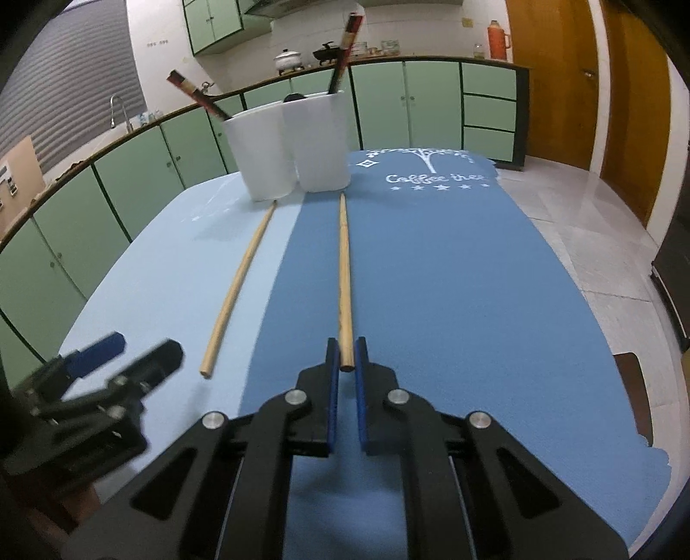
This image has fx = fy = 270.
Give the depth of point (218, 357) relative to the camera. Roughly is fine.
162 mm
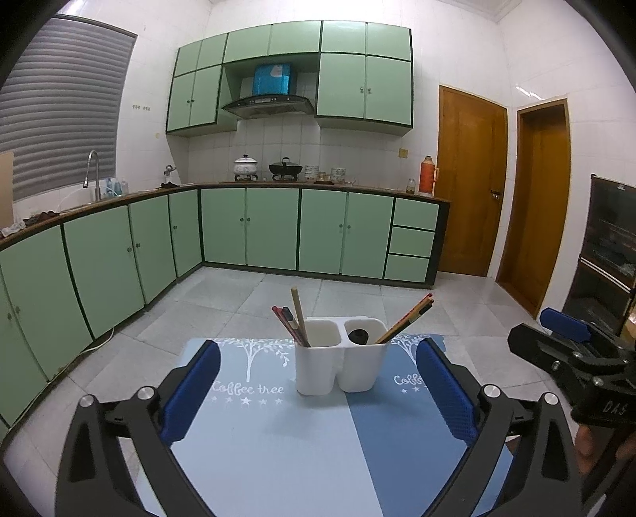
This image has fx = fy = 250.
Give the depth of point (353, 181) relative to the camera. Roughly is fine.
2254 mm
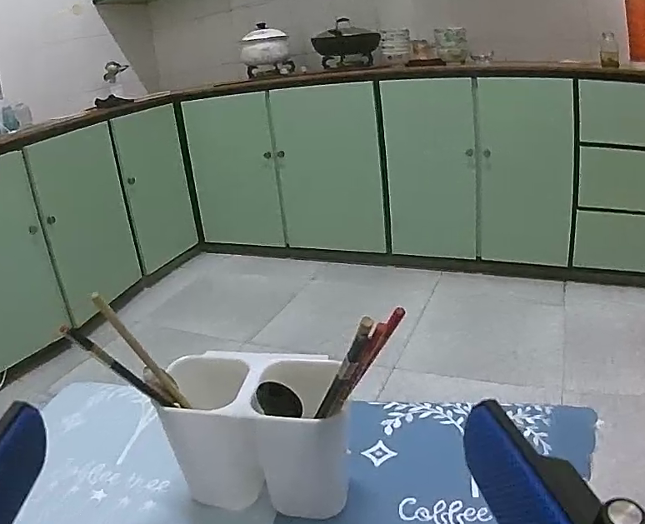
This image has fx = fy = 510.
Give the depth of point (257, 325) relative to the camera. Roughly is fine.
1754 mm
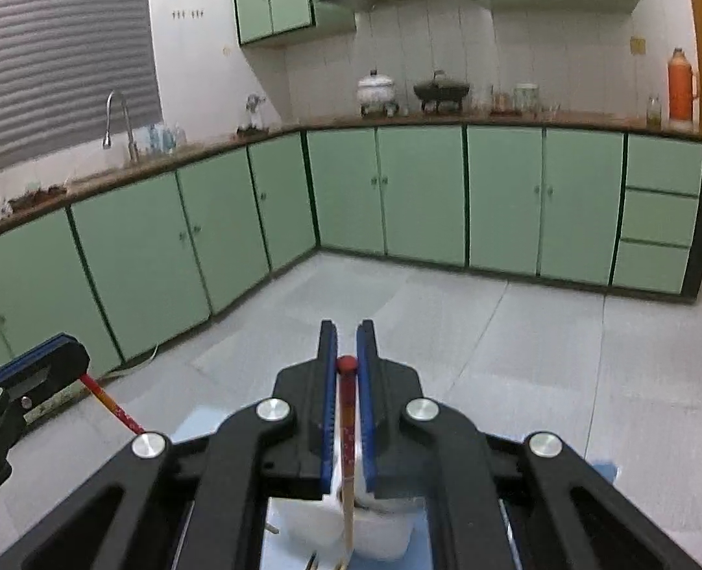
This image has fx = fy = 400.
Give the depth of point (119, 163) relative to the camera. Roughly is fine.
1760 mm
